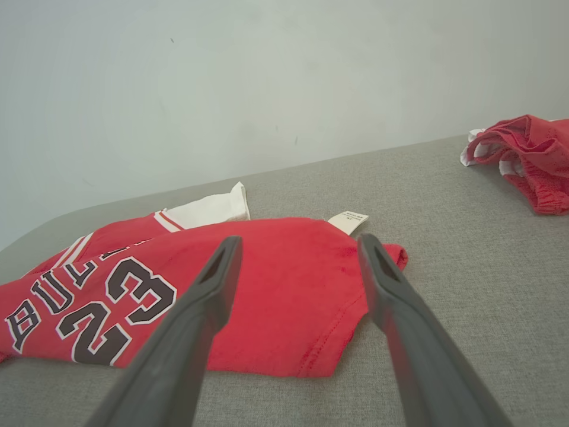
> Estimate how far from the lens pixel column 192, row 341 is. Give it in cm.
6.8 centimeters.
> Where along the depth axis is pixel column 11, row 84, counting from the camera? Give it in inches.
28.0 inches.
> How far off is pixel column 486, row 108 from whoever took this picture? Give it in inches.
20.5 inches.
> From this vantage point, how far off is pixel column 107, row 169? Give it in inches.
30.4 inches.
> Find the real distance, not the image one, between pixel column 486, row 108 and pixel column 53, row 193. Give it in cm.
108.9 centimeters.
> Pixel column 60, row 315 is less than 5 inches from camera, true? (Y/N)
N.
